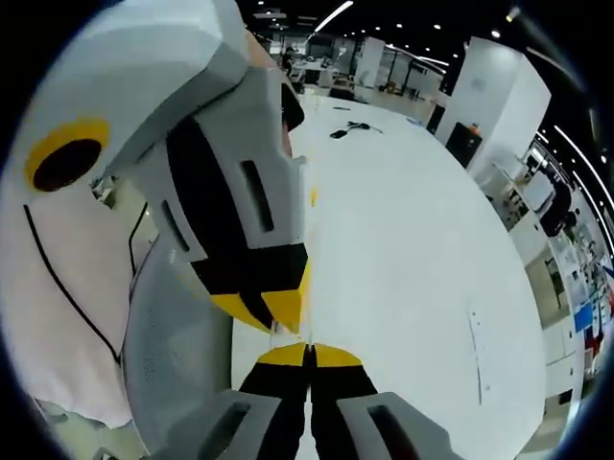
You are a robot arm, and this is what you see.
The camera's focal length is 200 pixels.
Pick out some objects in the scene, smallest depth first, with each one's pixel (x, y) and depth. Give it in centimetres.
1. black cable: [340, 133]; 82.0 cm
2. black speaker: [461, 143]; 175.1 cm
3. black speaker: [433, 124]; 243.5 cm

